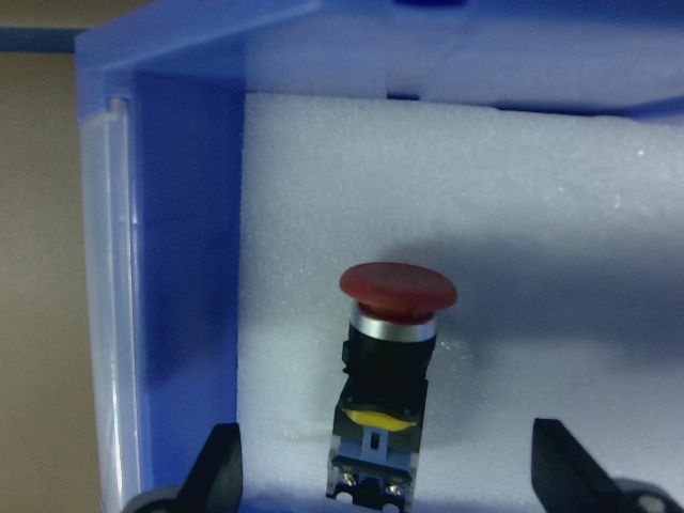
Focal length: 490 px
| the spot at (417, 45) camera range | 3.9 inches. |
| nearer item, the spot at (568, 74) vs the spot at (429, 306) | The spot at (568, 74). |
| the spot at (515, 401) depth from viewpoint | 7.7 inches. |
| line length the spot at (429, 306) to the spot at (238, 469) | 3.0 inches. |
